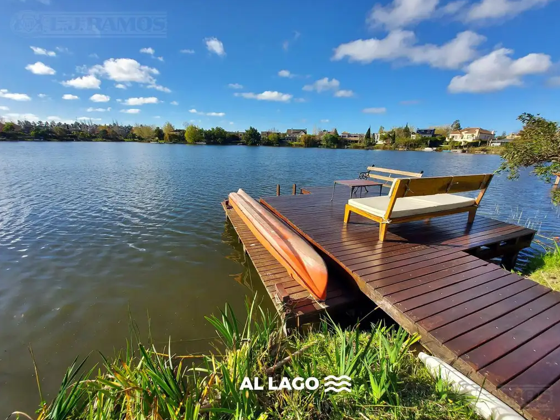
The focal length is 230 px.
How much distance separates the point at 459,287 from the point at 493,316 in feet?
1.91

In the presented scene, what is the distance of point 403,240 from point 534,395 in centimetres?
306

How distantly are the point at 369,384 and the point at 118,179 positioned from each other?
58.4 ft

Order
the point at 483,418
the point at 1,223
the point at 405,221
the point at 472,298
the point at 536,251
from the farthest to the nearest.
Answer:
the point at 1,223 → the point at 536,251 → the point at 405,221 → the point at 472,298 → the point at 483,418

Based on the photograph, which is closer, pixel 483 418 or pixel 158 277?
pixel 483 418

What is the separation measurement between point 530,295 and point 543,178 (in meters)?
3.21

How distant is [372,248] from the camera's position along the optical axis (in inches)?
169

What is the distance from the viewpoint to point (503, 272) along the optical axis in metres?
3.55

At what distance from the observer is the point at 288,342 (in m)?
2.42

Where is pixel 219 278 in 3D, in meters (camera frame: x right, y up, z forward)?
(-1.38, -1.57, 5.32)

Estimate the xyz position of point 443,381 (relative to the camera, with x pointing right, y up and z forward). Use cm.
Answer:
(137, -144, 195)

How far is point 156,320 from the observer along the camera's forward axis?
409 cm

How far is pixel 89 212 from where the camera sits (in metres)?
9.05

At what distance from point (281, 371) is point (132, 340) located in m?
3.15

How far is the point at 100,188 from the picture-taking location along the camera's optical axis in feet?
41.8

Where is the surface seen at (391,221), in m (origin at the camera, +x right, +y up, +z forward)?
(2.10, -0.22, 4.38)

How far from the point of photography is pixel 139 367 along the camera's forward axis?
71.5 inches

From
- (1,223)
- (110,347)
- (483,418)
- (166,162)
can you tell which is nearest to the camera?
(483,418)

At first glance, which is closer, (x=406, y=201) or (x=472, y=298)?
(x=472, y=298)

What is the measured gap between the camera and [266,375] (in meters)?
1.99

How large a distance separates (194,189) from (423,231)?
11.8 metres

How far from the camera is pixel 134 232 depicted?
24.4 ft

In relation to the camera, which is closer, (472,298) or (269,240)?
(472,298)
